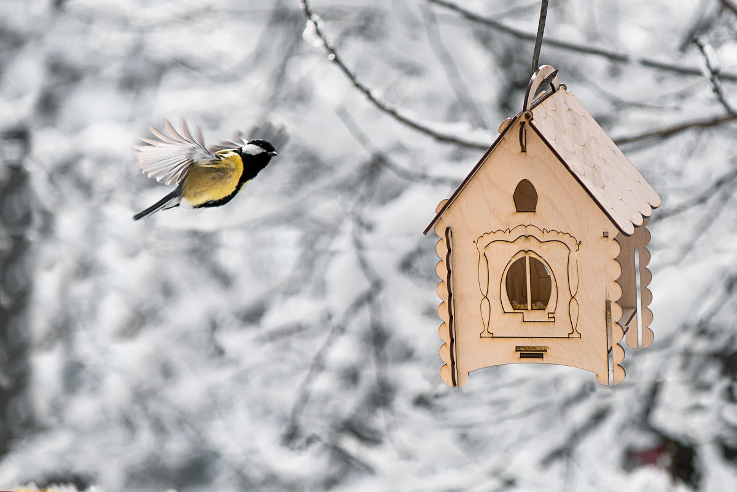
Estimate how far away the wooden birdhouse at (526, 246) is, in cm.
571.1
